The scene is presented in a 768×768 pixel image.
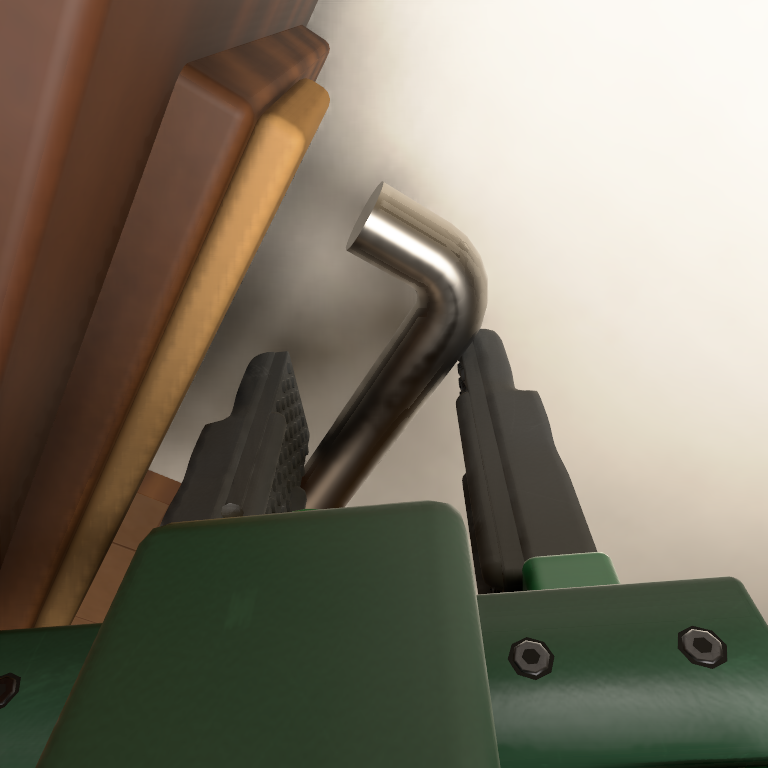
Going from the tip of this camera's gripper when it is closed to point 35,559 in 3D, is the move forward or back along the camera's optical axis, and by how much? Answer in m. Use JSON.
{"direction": "back", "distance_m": 0.056}

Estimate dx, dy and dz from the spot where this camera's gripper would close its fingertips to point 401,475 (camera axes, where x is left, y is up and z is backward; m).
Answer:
(-0.008, -0.036, -0.080)

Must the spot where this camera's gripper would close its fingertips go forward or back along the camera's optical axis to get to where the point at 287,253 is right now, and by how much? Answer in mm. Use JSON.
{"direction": "forward", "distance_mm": 30}

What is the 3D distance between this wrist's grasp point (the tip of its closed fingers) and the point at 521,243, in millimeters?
68

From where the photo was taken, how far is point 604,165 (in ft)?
0.57

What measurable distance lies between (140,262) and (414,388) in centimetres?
7.7

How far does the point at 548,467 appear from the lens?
10.2 cm

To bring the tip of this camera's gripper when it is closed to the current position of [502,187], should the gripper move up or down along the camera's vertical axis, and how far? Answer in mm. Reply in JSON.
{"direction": "up", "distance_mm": 58}

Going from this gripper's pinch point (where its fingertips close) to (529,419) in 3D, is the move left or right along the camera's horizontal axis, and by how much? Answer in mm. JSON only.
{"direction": "right", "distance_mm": 29}

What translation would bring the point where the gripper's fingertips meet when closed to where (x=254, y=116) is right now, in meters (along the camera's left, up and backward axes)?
(0.013, 0.030, 0.093)

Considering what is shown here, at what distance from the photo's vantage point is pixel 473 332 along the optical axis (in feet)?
0.44

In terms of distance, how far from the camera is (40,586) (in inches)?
4.17

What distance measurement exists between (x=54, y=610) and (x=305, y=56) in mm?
113

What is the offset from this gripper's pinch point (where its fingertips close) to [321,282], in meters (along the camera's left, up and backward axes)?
(0.019, 0.033, -0.035)

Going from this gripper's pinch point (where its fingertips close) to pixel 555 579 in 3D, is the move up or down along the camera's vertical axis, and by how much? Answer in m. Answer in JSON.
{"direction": "down", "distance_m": 0.026}

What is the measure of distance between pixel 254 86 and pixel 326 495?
0.11m

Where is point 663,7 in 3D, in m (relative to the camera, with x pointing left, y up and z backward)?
(-0.071, 0.095, -0.151)

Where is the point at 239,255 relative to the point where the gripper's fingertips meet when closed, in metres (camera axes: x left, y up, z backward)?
(0.017, 0.016, 0.084)

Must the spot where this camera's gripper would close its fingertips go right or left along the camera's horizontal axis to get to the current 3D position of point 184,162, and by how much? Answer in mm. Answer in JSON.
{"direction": "left", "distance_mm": 21}

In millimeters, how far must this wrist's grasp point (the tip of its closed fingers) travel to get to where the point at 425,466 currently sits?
85
